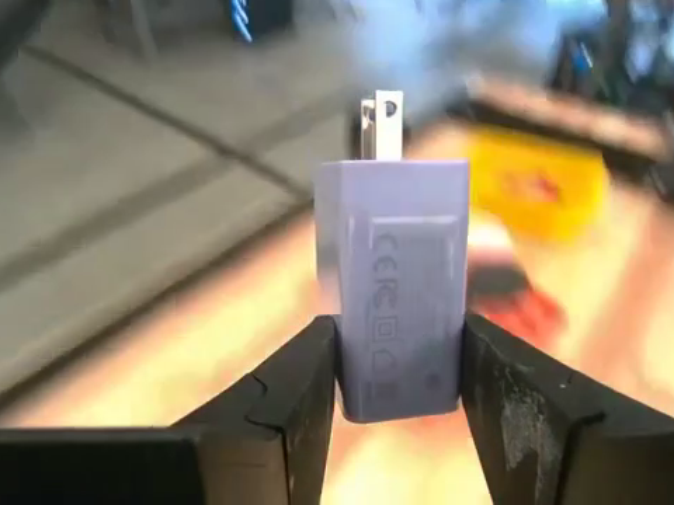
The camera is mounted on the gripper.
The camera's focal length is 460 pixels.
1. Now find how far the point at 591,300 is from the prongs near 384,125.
43 cm
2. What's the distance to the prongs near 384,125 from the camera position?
10 cm
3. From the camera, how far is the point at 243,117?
272 cm
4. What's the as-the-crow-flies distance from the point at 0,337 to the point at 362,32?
344 cm
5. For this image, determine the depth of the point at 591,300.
45 cm
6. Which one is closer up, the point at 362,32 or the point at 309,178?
The point at 309,178
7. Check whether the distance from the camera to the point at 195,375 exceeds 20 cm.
Yes
